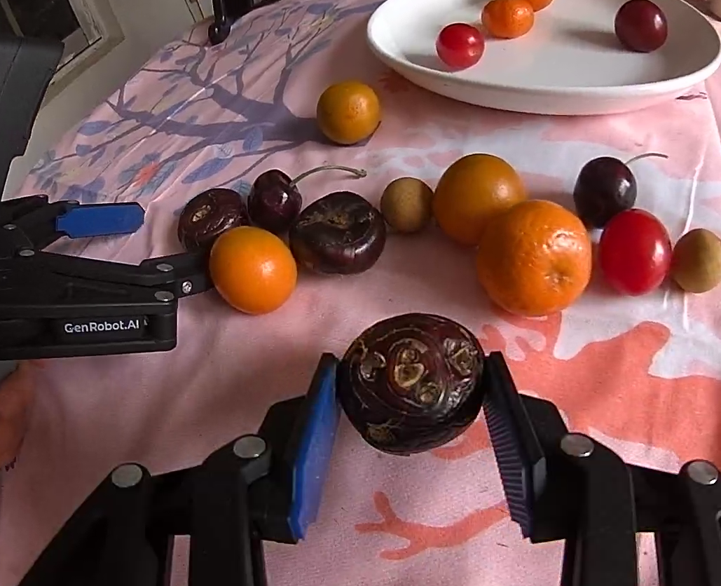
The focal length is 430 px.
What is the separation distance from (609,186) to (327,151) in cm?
15.6

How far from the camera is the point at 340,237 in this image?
170mm

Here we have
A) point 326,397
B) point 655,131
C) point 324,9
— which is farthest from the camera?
point 324,9

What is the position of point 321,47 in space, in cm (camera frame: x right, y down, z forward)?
(-3.9, -20.8, 32.6)

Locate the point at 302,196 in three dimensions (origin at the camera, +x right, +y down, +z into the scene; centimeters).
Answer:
(-3.1, -5.0, 22.2)

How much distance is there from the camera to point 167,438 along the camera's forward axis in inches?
6.29

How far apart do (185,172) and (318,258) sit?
0.160 metres

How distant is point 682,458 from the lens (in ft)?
0.337

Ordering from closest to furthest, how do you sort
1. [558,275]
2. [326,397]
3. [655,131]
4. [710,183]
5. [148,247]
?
[326,397] → [558,275] → [710,183] → [655,131] → [148,247]

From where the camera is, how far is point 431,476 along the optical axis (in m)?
0.128

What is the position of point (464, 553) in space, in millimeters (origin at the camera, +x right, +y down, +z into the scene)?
(29, 80, 111)

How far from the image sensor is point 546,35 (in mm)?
256

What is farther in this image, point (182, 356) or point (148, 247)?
point (148, 247)

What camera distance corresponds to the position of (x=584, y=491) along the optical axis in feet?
0.196

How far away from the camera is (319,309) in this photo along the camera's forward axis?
17.8 centimetres

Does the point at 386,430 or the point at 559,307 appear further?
the point at 559,307

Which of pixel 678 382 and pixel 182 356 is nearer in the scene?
pixel 678 382

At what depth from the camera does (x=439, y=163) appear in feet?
0.683

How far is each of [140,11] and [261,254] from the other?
1.406 m

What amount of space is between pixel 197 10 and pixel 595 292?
1579 millimetres

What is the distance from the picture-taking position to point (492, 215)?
6.02 inches

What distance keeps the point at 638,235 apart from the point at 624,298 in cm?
2.6

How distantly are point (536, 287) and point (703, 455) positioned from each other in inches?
3.28
